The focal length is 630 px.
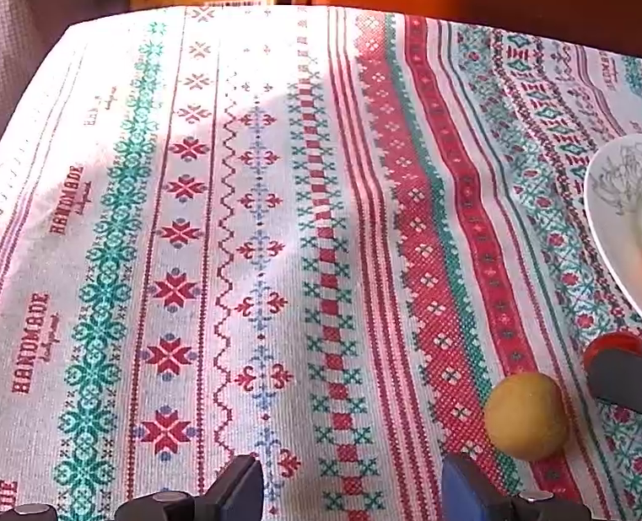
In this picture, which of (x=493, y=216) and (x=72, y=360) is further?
(x=493, y=216)

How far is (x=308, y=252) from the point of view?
0.777ft

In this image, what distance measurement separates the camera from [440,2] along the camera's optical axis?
38.2cm

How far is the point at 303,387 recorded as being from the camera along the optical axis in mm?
199

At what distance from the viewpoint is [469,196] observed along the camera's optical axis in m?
0.281

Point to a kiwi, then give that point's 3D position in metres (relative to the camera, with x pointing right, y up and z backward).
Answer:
(526, 416), at (0.063, -0.048, -0.183)

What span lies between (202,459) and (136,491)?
0.074 feet

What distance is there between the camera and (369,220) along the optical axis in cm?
25.6

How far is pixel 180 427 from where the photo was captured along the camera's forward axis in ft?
0.617

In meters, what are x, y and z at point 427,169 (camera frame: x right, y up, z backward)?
(0.049, 0.043, -0.289)

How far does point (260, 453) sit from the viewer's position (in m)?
0.181

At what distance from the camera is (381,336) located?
223mm

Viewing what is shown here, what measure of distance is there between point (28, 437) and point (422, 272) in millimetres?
157

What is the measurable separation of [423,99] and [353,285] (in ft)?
0.473

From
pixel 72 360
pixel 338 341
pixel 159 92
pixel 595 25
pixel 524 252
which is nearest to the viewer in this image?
pixel 72 360

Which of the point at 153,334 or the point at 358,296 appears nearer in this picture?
the point at 153,334

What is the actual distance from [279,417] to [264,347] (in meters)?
0.026

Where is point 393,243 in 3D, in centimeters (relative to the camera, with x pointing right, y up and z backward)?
(2.9, 0.7, -25.4)
